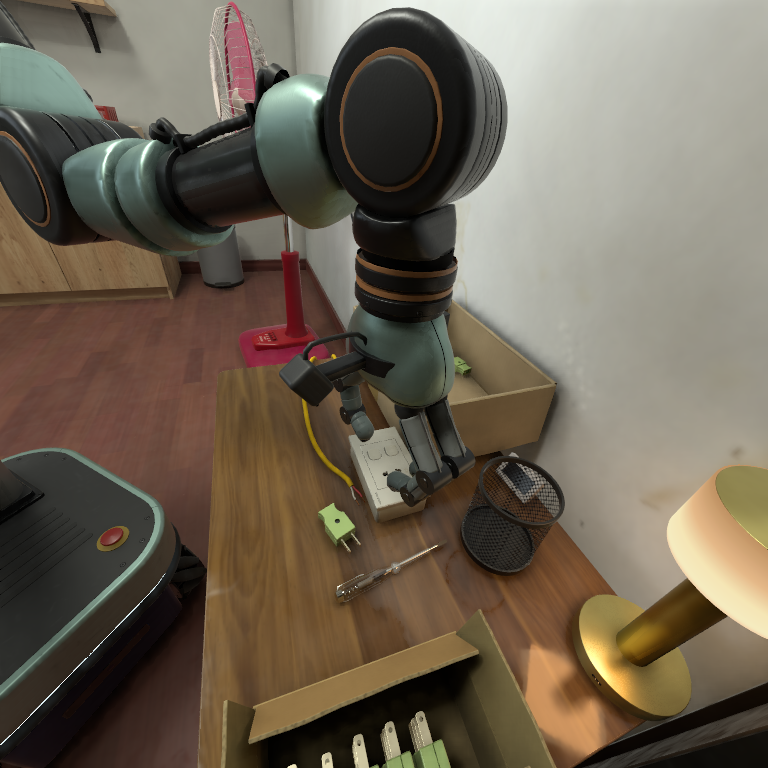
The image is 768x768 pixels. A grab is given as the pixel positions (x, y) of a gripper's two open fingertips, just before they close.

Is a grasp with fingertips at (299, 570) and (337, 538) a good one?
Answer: No

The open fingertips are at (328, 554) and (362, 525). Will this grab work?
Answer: Yes

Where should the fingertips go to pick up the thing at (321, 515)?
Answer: [[321, 543], [356, 519]]

